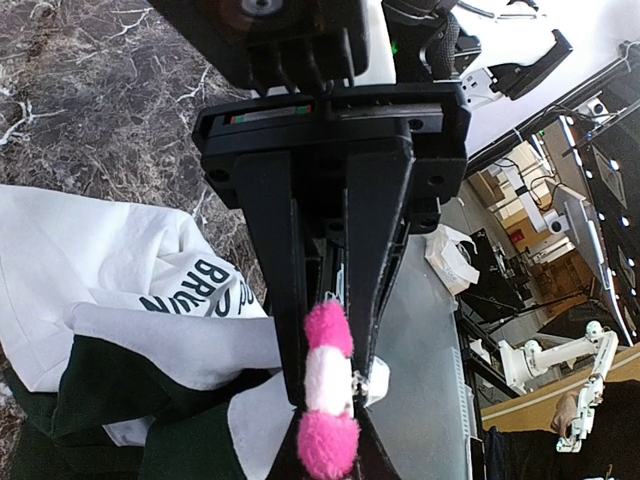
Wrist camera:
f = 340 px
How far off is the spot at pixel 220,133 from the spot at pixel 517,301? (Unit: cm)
388.4 cm
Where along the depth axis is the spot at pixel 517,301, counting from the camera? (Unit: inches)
127.1 in
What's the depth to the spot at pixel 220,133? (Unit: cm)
11.4 cm
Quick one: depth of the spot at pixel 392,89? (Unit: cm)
11.0 cm
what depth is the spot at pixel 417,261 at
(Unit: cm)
78.6 cm
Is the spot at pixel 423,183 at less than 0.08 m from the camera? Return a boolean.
false
